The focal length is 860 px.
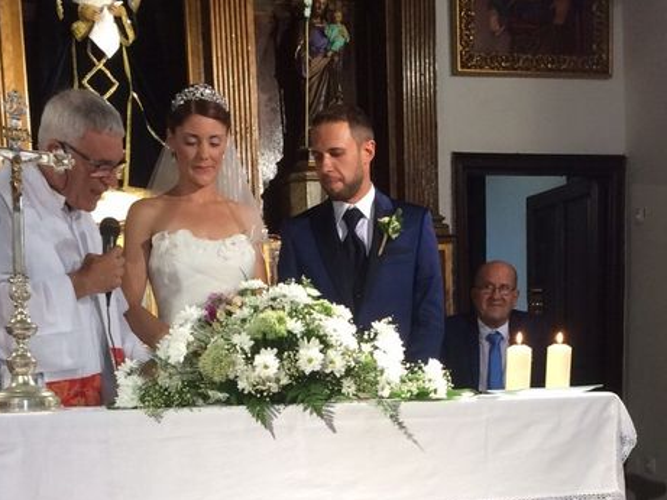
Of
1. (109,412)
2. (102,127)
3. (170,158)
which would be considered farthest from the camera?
(170,158)

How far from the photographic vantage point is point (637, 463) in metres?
6.20

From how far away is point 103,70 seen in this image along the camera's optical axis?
18.9 ft

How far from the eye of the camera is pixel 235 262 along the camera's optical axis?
3.12 meters

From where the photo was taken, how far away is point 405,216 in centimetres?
299

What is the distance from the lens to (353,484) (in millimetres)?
2296

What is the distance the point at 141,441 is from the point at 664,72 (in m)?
5.14

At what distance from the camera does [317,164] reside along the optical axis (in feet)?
9.64

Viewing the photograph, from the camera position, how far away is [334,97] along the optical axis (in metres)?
6.19

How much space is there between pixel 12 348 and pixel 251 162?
3278 millimetres

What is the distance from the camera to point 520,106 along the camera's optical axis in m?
6.42

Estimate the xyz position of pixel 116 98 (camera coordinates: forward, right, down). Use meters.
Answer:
(5.81, -1.44, -1.00)

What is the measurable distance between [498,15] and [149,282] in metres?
4.15

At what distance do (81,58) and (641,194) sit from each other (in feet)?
13.3

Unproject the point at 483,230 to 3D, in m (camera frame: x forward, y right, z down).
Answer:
(6.84, 1.19, -0.15)

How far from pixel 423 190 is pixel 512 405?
374 centimetres

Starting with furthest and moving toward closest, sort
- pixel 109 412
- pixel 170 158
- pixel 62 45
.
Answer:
pixel 62 45
pixel 170 158
pixel 109 412

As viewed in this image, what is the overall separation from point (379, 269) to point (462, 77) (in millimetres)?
3764

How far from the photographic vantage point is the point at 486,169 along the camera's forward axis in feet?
20.8

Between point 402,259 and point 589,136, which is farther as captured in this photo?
point 589,136

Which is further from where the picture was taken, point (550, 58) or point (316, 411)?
point (550, 58)

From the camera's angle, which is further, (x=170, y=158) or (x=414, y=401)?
(x=170, y=158)

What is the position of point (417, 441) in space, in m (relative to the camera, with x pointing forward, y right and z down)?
(2.34, 0.23, 0.52)
